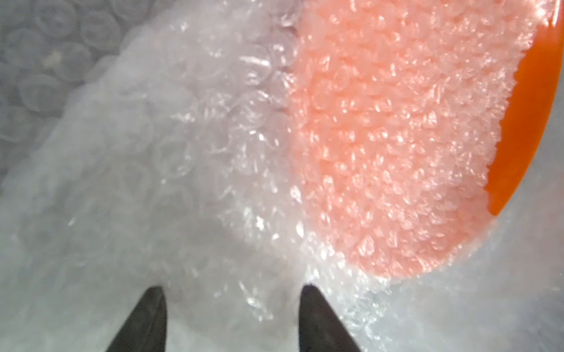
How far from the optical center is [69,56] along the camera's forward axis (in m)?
0.077

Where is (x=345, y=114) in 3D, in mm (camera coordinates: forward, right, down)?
(108, 19, -18)

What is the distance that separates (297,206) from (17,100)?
8.6 cm

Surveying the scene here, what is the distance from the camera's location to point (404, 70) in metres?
0.114

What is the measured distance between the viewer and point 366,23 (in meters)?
0.100

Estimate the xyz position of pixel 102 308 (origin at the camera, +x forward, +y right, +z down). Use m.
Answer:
(0.096, -0.052, 0.036)

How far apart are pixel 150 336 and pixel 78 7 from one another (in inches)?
3.02

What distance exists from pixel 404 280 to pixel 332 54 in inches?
3.89

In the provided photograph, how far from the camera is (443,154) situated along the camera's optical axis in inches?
5.50

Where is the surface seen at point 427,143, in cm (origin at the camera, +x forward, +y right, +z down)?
(13.3, 5.1, -1.2)

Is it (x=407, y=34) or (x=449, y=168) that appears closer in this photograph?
(x=407, y=34)

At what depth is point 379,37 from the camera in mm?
104

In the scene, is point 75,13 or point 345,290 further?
point 345,290

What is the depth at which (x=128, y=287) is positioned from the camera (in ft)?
0.326

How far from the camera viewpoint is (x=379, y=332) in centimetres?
16.1

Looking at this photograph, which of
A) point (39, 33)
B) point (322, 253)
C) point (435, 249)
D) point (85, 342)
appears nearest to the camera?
point (39, 33)

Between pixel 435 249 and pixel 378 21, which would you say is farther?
pixel 435 249

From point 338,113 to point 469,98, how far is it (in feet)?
0.196

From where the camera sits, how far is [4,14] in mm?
67

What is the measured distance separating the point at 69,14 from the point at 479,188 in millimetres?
164

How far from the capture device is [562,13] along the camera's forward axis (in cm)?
15.0

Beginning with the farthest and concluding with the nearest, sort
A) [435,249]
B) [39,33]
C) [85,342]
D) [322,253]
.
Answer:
1. [435,249]
2. [322,253]
3. [85,342]
4. [39,33]
